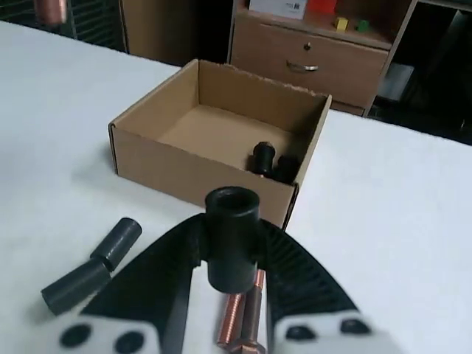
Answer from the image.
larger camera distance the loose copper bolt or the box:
the box
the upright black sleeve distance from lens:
11.6 centimetres
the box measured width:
15.4 centimetres
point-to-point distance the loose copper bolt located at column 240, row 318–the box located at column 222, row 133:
20.6 centimetres
